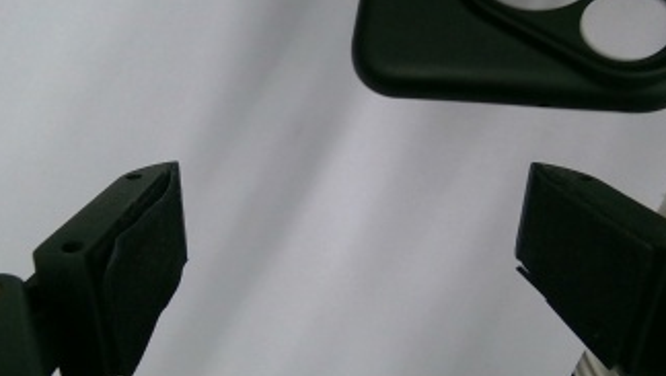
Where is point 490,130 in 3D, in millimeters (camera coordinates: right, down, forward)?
(86, -32, 246)

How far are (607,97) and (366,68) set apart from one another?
0.052 metres

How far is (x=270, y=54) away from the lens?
237 millimetres

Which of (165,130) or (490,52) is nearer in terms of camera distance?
(490,52)

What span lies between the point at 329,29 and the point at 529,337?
0.202m

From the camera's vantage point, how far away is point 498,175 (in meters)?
0.247

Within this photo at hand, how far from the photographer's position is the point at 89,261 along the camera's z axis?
6.7 centimetres

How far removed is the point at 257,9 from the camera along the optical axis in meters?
0.236

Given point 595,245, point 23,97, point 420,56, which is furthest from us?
point 23,97

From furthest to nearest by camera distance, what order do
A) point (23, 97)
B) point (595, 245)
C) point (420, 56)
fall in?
point (23, 97)
point (420, 56)
point (595, 245)

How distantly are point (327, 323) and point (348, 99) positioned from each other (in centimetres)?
12.1

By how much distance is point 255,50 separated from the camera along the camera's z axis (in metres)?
0.236

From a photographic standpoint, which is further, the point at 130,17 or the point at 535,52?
the point at 130,17

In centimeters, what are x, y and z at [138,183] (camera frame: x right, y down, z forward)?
(-3.9, -0.1, 8.9)

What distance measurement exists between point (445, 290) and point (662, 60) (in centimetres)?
17.6

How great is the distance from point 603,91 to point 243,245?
184mm

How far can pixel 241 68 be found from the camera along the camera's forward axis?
0.235 metres

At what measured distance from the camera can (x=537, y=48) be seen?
0.321 feet

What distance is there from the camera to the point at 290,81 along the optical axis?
9.35 inches

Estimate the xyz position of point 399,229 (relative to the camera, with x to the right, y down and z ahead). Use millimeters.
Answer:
(36, 22, 243)

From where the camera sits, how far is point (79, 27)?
22.9cm

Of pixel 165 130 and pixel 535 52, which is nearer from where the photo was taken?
pixel 535 52

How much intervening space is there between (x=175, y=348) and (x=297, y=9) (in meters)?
0.191
